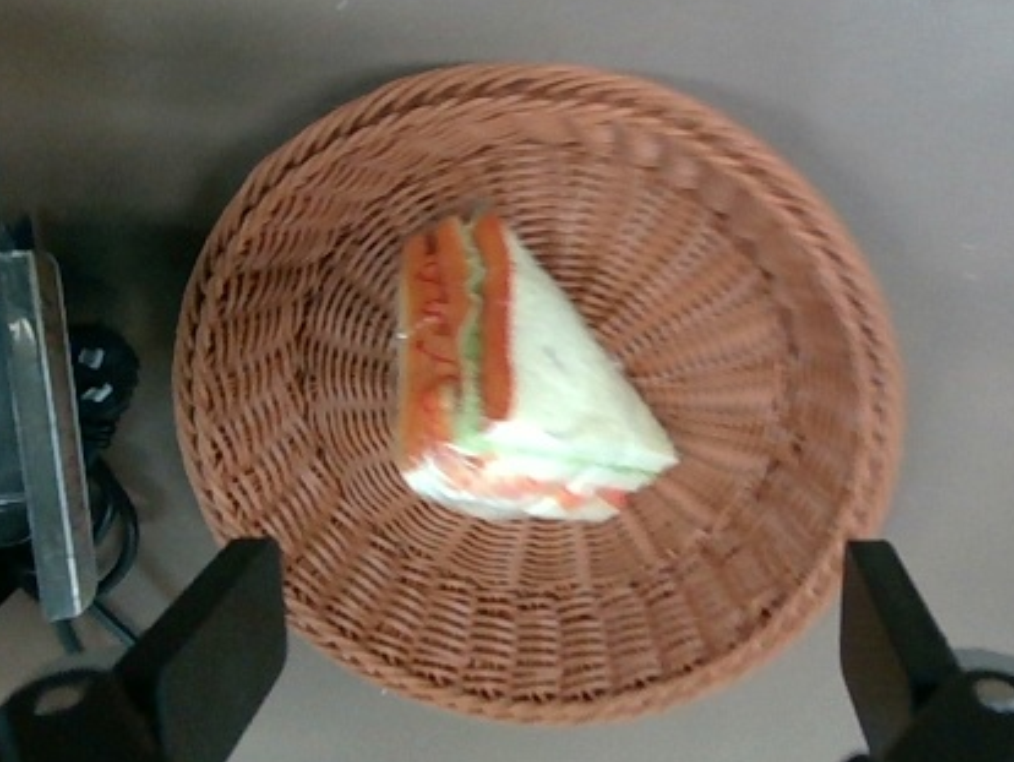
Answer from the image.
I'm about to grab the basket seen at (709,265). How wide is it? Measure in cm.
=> 28.9cm
